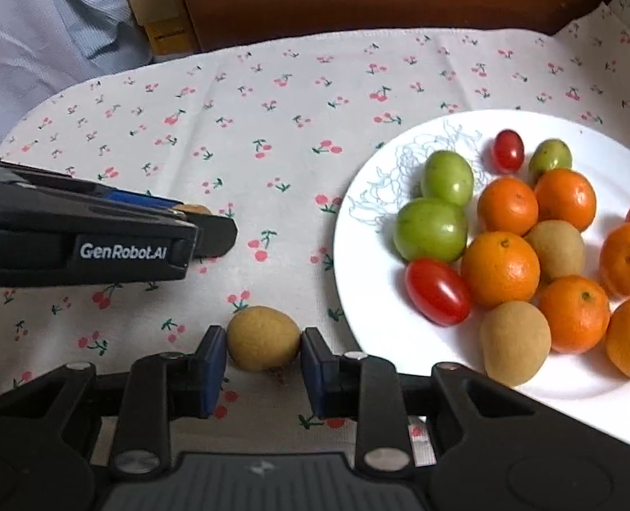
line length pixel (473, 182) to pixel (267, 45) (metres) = 0.25
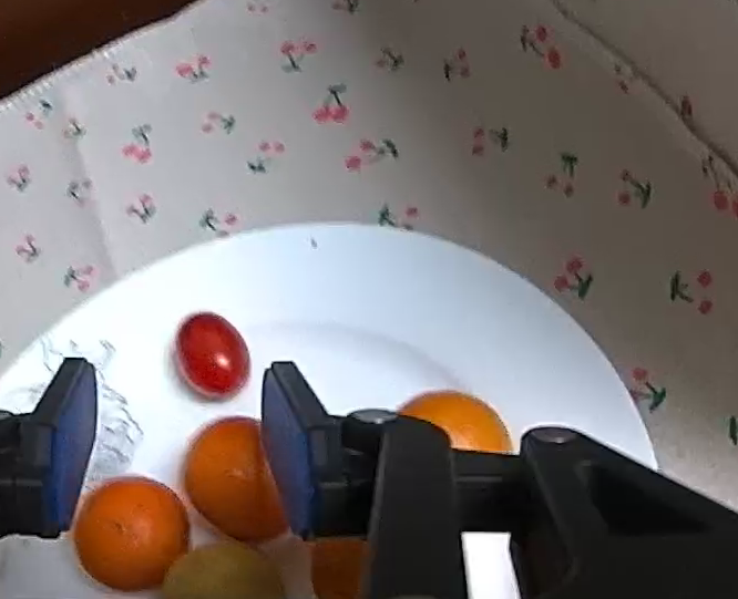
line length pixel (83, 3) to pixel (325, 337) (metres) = 0.21
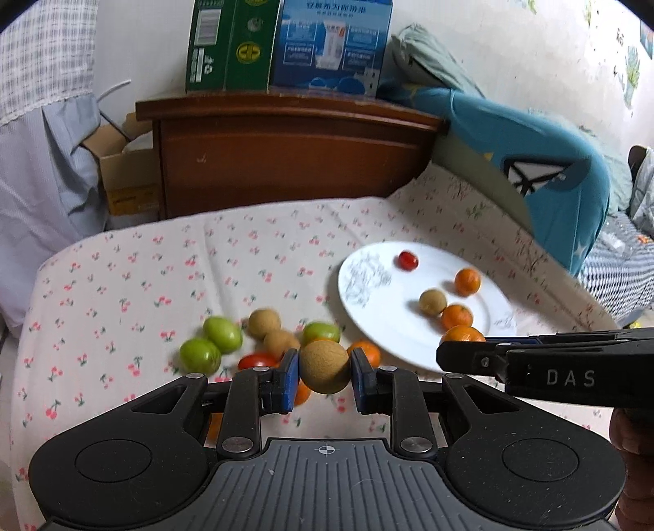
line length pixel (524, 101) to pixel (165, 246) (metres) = 1.24
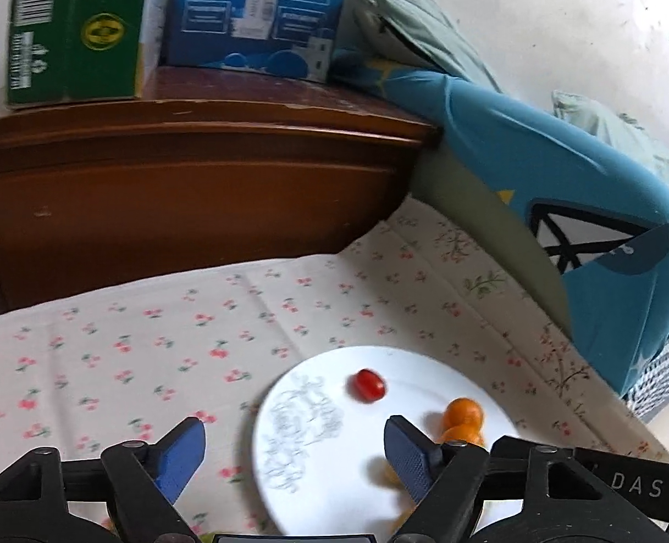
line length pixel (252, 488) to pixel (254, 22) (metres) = 0.55
